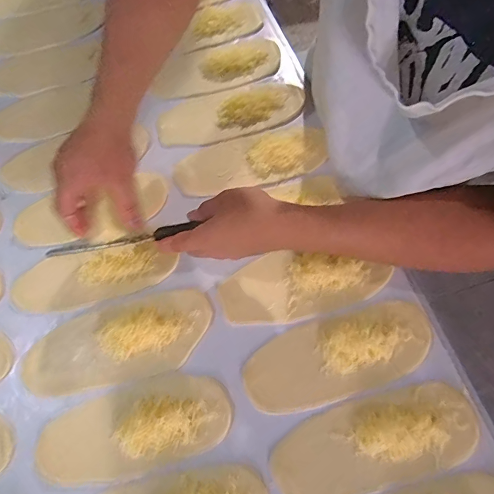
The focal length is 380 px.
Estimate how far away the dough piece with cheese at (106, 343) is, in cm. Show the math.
Opposite edges: (21, 368), (211, 322)
Actual span: about 23.5 cm
Span in pixels = sqrt((211 - 21)^2 + (368 - 322)^2) = 195 px
Distance = focal length * actual span / span in pixels = 380 * 23.5 / 195 = 45.8 cm
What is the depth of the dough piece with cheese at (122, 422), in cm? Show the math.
Opposite edges: (38, 467), (228, 395)
Actual span: about 22.5 cm
Span in pixels = sqrt((228 - 38)^2 + (467 - 395)^2) = 203 px
Distance = focal length * actual span / span in pixels = 380 * 22.5 / 203 = 42.1 cm
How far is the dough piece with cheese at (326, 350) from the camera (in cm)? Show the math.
Opposite edges: (245, 387), (430, 326)
Actual span: about 22.7 cm
Span in pixels = sqrt((430 - 245)^2 + (387 - 326)^2) = 195 px
Distance = focal length * actual span / span in pixels = 380 * 22.7 / 195 = 44.2 cm
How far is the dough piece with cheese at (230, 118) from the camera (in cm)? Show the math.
Opposite edges: (157, 132), (304, 98)
Actual span: about 23.2 cm
Span in pixels = sqrt((304 - 157)^2 + (132 - 98)^2) = 151 px
Distance = focal length * actual span / span in pixels = 380 * 23.2 / 151 = 58.4 cm
